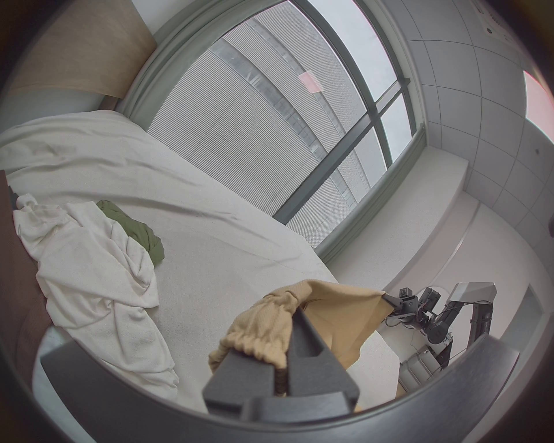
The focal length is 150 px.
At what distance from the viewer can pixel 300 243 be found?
4.227 ft

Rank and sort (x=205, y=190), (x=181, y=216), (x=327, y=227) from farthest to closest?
(x=327, y=227)
(x=205, y=190)
(x=181, y=216)

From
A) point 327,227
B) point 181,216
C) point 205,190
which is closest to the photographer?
point 181,216

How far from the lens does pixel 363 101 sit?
1197mm

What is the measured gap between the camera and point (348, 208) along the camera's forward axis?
5.881 feet

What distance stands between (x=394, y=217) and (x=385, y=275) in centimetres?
79.4

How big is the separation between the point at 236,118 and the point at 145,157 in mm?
720

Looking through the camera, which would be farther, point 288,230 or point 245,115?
point 288,230

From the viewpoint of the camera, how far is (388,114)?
128.0 centimetres

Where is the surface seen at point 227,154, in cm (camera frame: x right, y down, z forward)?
(-36.7, -50.5, 103.8)

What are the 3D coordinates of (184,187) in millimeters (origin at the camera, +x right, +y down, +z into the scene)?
(-370, -140, 535)

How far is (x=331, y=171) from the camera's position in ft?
4.46

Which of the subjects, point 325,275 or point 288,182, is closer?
point 325,275

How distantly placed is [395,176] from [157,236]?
8.056 ft

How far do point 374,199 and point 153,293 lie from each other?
219.2 centimetres

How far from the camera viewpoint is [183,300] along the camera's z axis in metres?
0.22

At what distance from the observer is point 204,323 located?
8.37 inches

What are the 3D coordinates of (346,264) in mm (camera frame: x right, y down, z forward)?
(973, 601, 1924)

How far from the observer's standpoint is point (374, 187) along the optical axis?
1.72 metres

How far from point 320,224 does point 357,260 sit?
30.47 inches

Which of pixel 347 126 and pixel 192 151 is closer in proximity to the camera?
pixel 192 151

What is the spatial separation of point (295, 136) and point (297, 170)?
31.5 centimetres

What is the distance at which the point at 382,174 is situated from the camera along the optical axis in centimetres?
174.5
